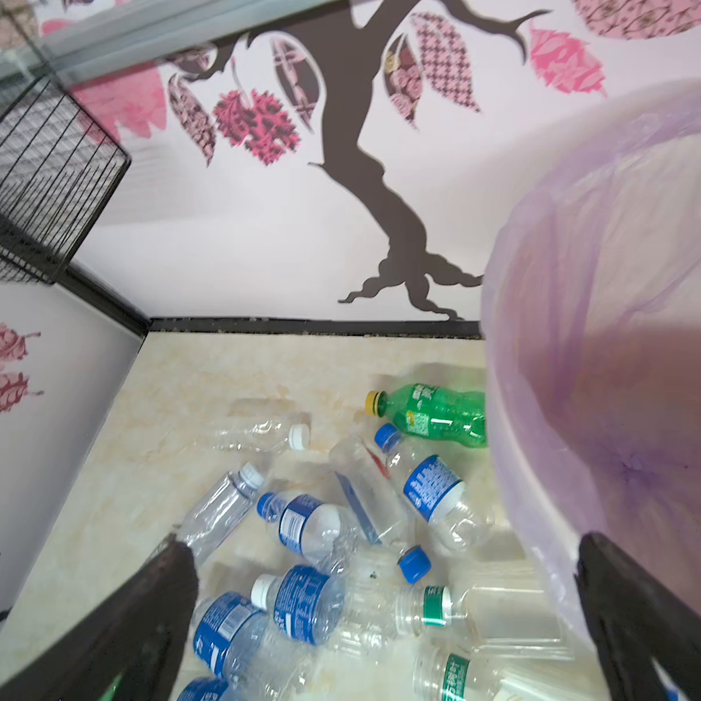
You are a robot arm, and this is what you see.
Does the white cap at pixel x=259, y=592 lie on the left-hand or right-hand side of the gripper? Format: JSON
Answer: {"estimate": "left"}
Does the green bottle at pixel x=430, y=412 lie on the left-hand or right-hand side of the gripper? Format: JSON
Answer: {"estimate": "right"}
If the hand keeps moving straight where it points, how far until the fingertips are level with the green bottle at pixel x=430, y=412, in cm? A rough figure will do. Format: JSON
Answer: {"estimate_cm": 31}
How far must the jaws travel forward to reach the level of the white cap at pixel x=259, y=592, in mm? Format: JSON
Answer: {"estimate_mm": 205}
